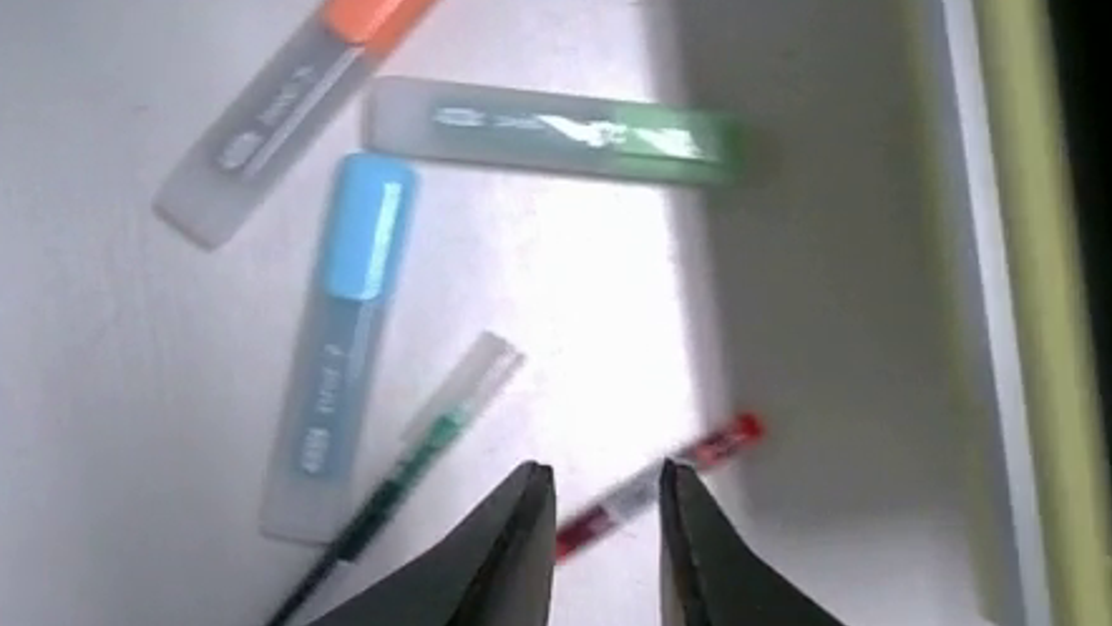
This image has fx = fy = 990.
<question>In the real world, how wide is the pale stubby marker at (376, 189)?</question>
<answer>2.4 cm</answer>
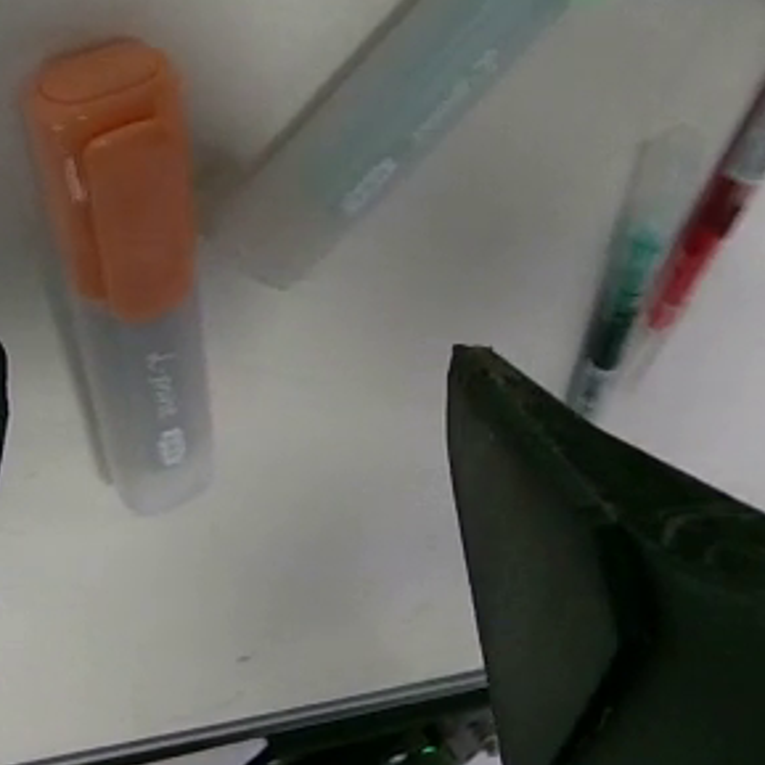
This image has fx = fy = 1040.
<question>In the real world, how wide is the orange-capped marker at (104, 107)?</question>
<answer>2.1 cm</answer>
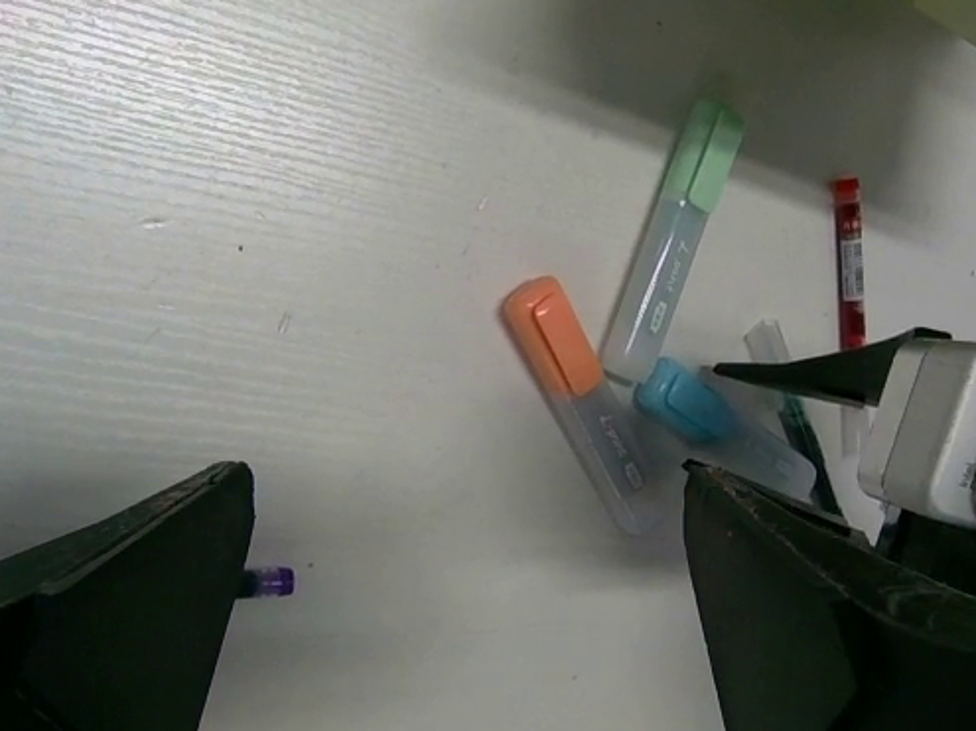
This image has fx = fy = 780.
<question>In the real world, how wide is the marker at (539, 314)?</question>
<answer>2.3 cm</answer>
